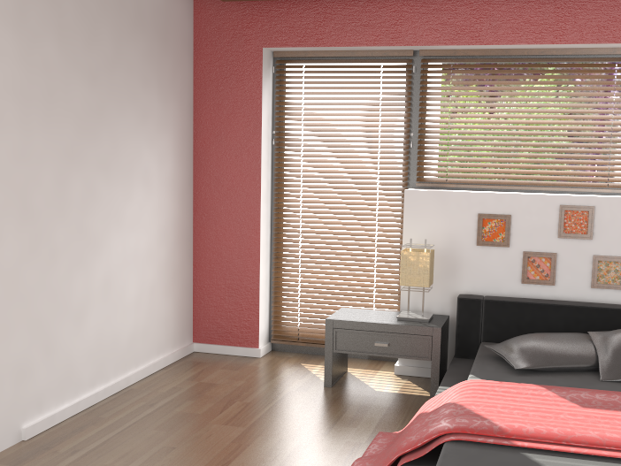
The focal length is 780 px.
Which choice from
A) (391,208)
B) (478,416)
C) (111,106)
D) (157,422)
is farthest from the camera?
(391,208)

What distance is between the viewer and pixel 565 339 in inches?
163

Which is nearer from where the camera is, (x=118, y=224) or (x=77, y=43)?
(x=77, y=43)

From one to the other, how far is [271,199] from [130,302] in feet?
4.34

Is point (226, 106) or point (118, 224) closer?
point (118, 224)

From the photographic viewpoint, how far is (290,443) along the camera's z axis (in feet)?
12.4

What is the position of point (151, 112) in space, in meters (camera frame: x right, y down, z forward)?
(-0.97, -0.74, 4.88)

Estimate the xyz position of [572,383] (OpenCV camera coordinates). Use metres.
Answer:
(1.30, 0.74, 3.82)

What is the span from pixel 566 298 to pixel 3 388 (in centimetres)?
319

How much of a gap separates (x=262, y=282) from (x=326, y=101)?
4.34 ft

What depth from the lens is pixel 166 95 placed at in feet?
16.6

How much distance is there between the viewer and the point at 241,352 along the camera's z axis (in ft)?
17.9

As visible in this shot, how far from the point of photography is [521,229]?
4773 millimetres

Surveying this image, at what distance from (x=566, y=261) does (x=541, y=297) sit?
0.27 m

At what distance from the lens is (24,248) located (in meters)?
3.75

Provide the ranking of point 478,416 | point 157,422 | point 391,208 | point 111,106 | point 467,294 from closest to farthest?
point 478,416
point 157,422
point 111,106
point 467,294
point 391,208

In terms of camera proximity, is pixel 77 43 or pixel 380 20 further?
pixel 380 20

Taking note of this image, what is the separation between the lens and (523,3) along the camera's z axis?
188 inches

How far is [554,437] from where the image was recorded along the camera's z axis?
2924mm

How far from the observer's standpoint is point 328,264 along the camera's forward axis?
17.8 feet

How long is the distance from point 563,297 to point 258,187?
6.94 ft

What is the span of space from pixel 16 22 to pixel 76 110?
59 centimetres

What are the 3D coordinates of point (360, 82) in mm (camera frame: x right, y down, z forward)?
(335, -1002, 5270)
